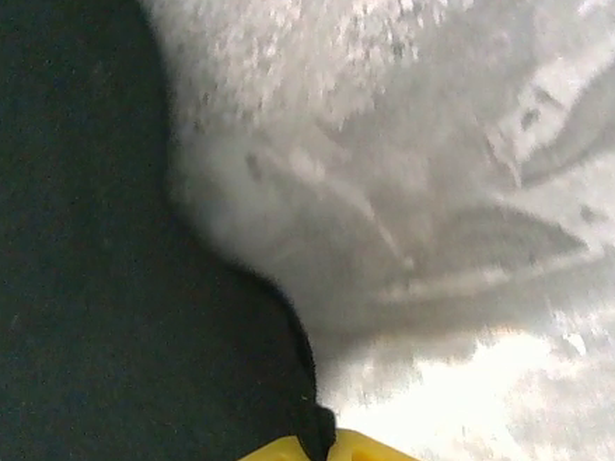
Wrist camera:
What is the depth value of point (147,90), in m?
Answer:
0.104 meters
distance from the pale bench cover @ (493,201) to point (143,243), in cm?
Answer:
7.0 centimeters
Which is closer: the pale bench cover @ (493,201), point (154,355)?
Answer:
the pale bench cover @ (493,201)
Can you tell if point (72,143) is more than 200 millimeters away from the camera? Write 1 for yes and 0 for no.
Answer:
0
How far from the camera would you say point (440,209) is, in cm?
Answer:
9.9 centimeters
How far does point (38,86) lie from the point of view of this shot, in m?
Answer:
0.109 meters
